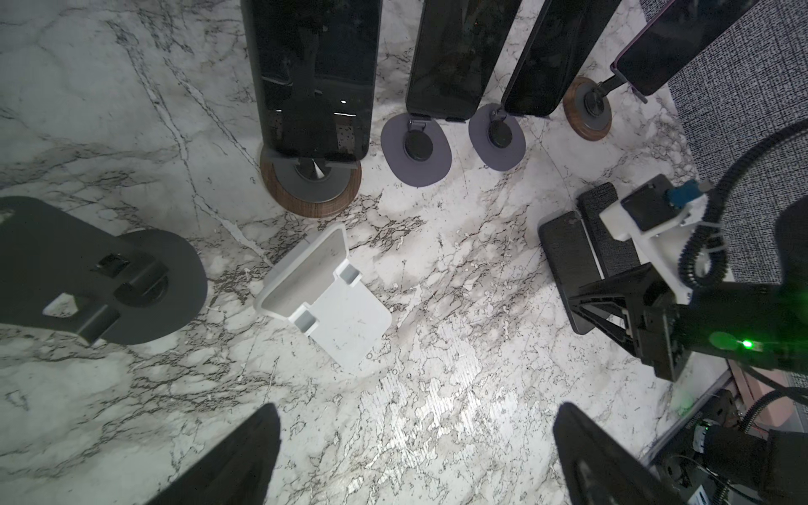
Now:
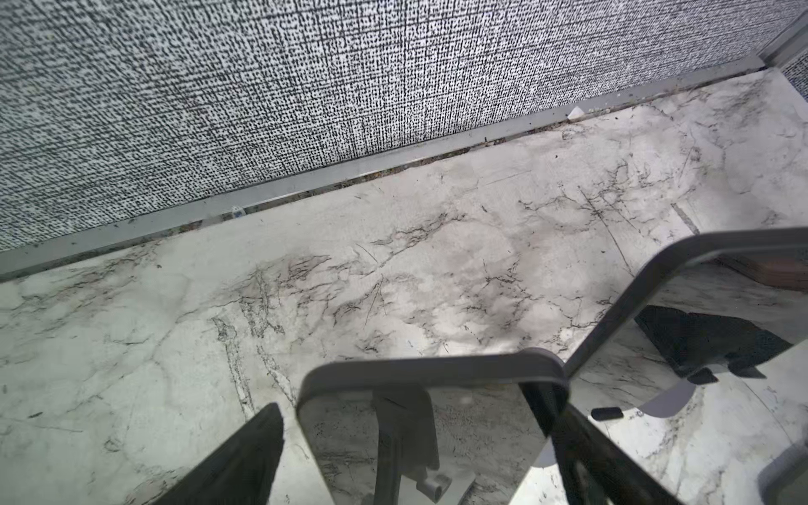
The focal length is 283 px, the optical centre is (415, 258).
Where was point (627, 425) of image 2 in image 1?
[476, 171]
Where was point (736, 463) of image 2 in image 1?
[537, 202]
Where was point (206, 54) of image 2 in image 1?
out of view
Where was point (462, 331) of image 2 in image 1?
hidden
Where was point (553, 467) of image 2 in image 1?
[423, 188]
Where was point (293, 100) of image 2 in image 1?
out of view
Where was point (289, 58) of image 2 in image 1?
out of view
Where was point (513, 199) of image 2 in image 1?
out of view
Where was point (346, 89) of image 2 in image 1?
out of view
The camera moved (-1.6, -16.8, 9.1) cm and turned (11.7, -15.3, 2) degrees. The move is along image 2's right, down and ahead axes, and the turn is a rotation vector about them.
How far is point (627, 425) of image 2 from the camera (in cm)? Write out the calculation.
Same point in image 1: (476, 171)
Lens distortion: small, but non-square pixels can throw off triangulation
Estimated depth ~ 24.3 cm
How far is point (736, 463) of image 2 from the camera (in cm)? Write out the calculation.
Same point in image 1: (537, 202)
Lens distortion: small, but non-square pixels can throw off triangulation
Estimated depth ~ 24.1 cm
